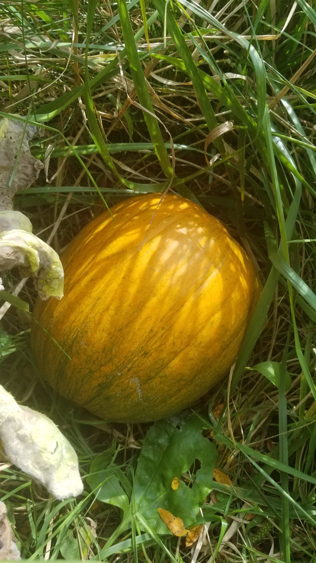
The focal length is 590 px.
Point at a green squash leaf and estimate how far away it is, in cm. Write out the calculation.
Position in the image: (171, 464)
Edges: (157, 533), (186, 414)
Size in pixels = √((186 - 157)² + (533 - 414)²) = 122 px
Real size ≈ 13.1 cm
Distance from the camera = focal length × real size / size in pixels = 590 × 13.1 / 122 = 63.4 cm
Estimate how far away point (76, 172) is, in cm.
71.8
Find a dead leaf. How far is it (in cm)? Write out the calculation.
Position in the image: (215, 136)
Edges: (204, 155), (227, 121)
Size in pixels = √((227 - 204)² + (155 - 121)²) = 41 px
Real size ≈ 3.9 cm
Distance from the camera = focal length × real size / size in pixels = 590 × 3.9 / 41 = 56.1 cm
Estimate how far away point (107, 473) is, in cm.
62.2
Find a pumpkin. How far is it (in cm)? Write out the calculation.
Position in the image: (146, 310)
Edges: (73, 399), (217, 220)
Size in pixels = √((217 - 73)² + (399 - 220)²) = 230 px
Real size ≈ 22.3 cm
Distance from the camera = focal length × real size / size in pixels = 590 × 22.3 / 230 = 57.2 cm
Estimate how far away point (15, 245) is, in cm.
50.3
